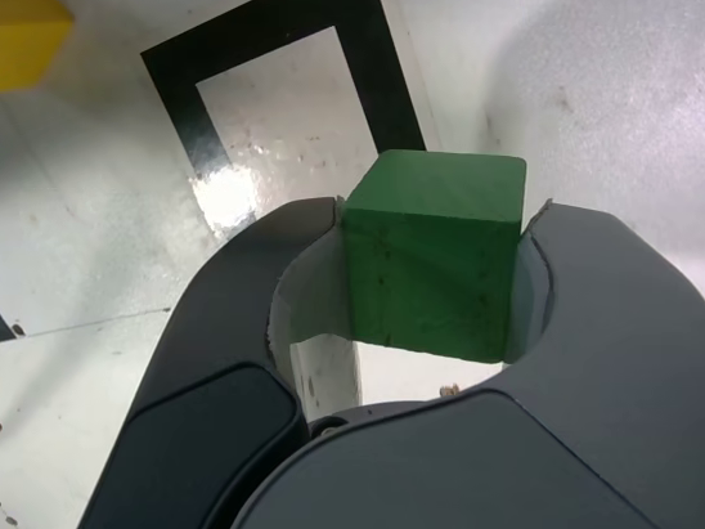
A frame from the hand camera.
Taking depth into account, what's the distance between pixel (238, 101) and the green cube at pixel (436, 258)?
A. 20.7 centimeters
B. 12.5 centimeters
B
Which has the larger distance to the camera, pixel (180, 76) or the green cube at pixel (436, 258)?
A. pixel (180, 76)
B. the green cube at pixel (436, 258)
A
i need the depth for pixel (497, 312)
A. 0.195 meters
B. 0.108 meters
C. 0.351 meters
B
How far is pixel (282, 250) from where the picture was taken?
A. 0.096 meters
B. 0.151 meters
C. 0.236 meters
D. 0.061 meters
A
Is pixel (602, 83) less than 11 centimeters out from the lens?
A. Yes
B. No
B
